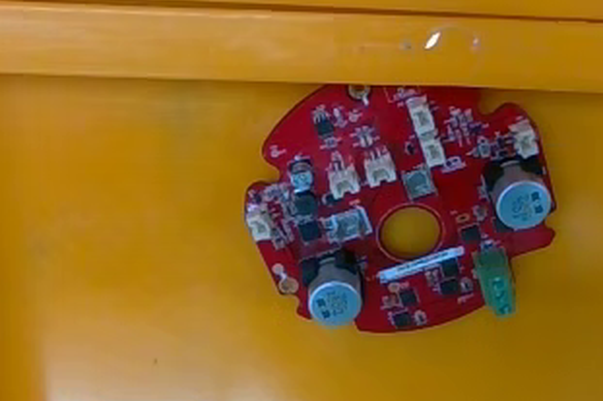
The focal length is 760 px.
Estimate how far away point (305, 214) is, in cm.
22.8
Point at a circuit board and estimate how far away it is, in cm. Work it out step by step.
Position in the image: (340, 169)
Endpoints: (245, 206), (547, 212)
Span in pixels = sqrt((547 - 245)**2 + (212 - 206)**2) = 302 px
True span ~ 8.9 cm
Distance from the camera = focal length * true span / span in pixels = 760 * 8.9 / 302 = 22.4 cm
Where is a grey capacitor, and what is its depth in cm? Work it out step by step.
Position in the image: (518, 198)
Endpoints: (495, 184), (546, 216)
Span in pixels = sqrt((546 - 495)**2 + (216 - 184)**2) = 60 px
True span ~ 1.8 cm
Distance from the camera = focal length * true span / span in pixels = 760 * 1.8 / 60 = 22.8 cm
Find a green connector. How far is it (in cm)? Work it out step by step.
Position in the image: (493, 272)
Endpoints: (488, 251), (502, 315)
Span in pixels = sqrt((502 - 488)**2 + (315 - 251)**2) = 66 px
True span ~ 2.0 cm
Distance from the camera = focal length * true span / span in pixels = 760 * 2.0 / 66 = 23.0 cm
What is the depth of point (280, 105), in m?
0.229
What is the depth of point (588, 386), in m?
0.270
